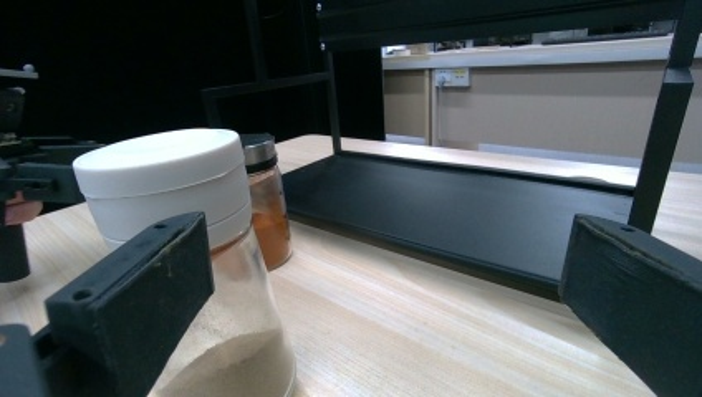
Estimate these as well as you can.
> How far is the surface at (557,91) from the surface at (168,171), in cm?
Straight line: 168.5 centimetres.
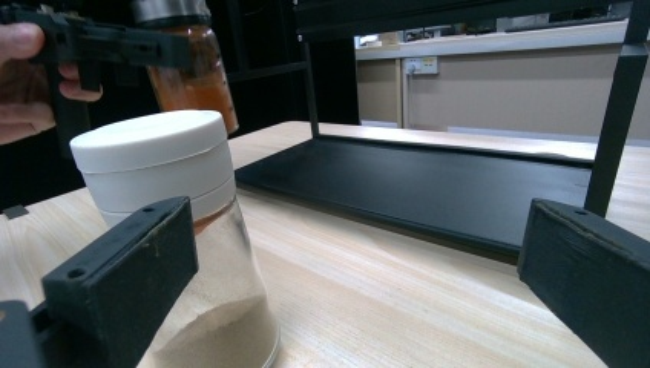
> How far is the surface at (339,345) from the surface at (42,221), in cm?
Straight line: 39.0 centimetres.
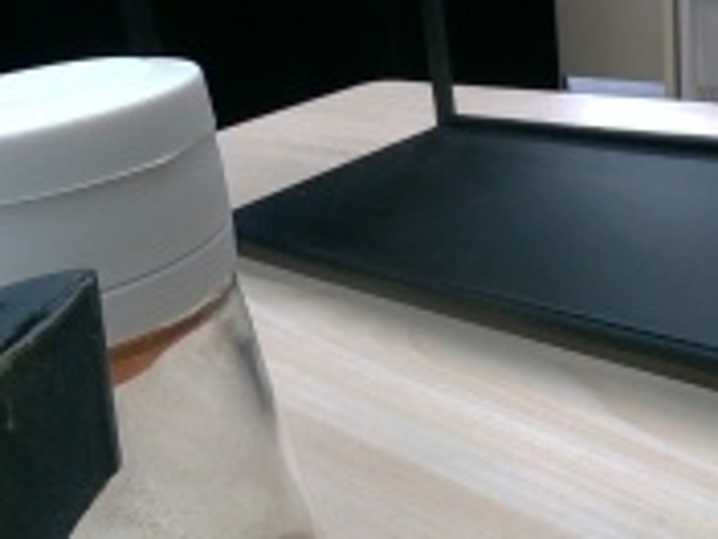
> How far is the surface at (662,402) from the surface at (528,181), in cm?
Straight line: 20.3 centimetres.
